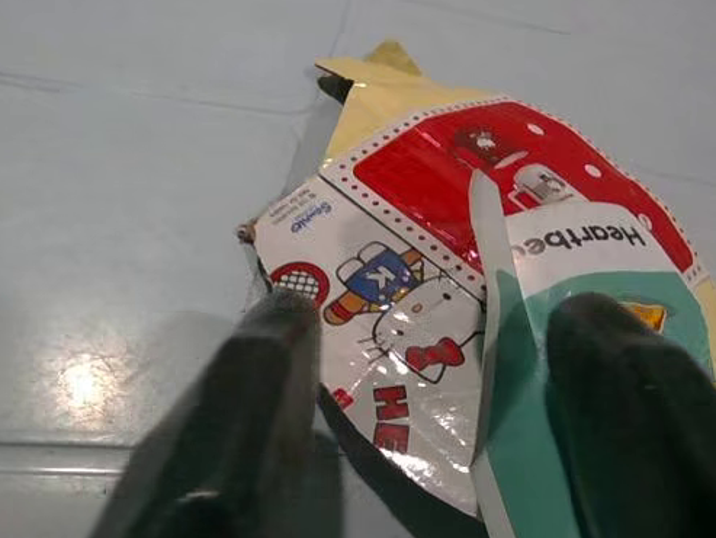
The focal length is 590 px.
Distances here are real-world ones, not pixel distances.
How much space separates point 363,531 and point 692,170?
0.622 feet

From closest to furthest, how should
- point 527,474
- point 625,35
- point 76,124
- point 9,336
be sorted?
point 527,474 → point 9,336 → point 76,124 → point 625,35

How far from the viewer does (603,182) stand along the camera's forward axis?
0.156m

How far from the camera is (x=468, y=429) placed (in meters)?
0.104

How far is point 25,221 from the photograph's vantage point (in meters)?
0.137

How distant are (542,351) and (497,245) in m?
0.028

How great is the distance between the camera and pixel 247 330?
8.9cm

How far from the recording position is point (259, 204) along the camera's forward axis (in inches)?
6.18

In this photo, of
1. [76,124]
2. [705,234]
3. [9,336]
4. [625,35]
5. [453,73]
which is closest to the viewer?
[9,336]

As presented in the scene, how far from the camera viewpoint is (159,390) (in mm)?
117

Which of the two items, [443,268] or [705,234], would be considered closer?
[443,268]

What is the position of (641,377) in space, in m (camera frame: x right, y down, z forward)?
(0.037, 0.014, 0.075)

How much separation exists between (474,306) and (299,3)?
0.166m

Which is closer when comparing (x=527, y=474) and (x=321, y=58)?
(x=527, y=474)

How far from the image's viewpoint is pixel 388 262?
131 mm

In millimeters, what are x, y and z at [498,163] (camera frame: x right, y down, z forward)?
(36, -27, 151)

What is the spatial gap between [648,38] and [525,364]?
10.34 inches

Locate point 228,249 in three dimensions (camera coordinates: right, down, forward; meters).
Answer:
(-0.031, -0.005, 0.145)

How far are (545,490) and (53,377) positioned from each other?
9.2 centimetres

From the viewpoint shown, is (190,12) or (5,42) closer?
(5,42)

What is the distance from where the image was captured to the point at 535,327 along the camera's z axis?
109 millimetres

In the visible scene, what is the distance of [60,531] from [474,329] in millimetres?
81

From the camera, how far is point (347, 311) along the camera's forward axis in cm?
12.4
